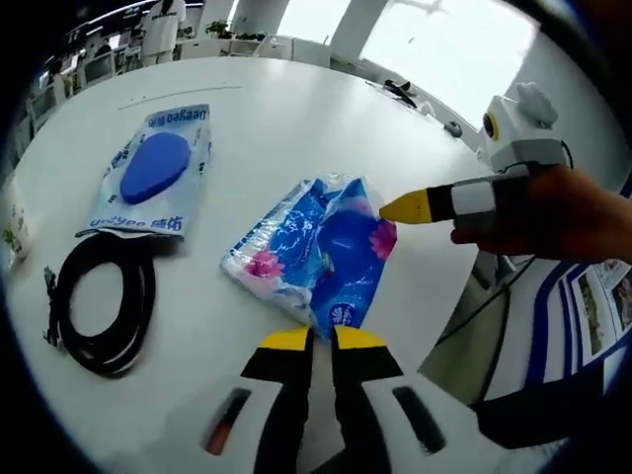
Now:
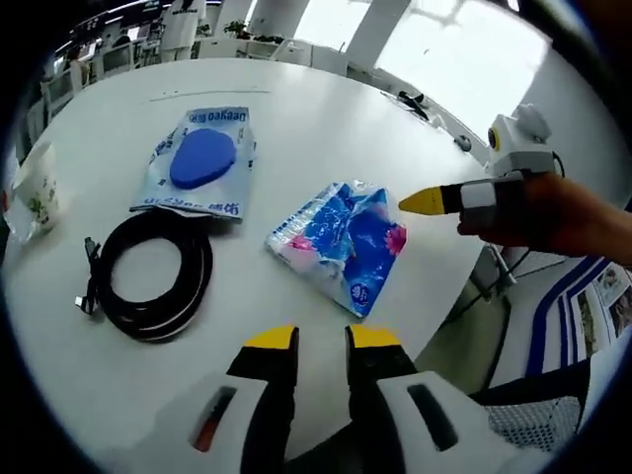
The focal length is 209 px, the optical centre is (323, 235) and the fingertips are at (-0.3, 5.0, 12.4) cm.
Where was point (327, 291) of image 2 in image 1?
[298, 319]
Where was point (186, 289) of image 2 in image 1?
[130, 321]
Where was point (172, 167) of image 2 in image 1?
[123, 180]
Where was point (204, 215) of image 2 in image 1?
[144, 235]
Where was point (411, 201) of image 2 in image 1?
[393, 208]
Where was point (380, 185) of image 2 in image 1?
[358, 175]
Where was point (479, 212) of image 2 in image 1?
[475, 218]
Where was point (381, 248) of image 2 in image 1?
[366, 252]
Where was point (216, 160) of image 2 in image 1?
[169, 167]
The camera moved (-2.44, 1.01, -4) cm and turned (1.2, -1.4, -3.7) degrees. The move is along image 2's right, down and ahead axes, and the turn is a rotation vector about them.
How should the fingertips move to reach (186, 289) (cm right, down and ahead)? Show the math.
In image 1: (130, 321)
Lens distortion: too large to triangulate
Depth ≈ 12.1 cm
Right of the camera ≈ -9.6 cm
Down from the camera ≈ 3.8 cm
From the fingertips = (right, down, depth) - fingertips = (-9.6, 3.8, 12.1) - (-0.3, 5.0, 12.4) = (-9.3, -1.2, -0.3) cm
Between the fingers? no
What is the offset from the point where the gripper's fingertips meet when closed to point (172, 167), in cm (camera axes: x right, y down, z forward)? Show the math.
In image 1: (123, 180)
Lens distortion: too large to triangulate
Depth ≈ 16.8 cm
Right of the camera ≈ -15.8 cm
Down from the camera ≈ -7.2 cm
From the fingertips = (right, down, depth) - fingertips = (-15.8, -7.2, 16.8) - (-0.3, 5.0, 12.4) = (-15.5, -12.2, 4.4) cm
Between the fingers? no
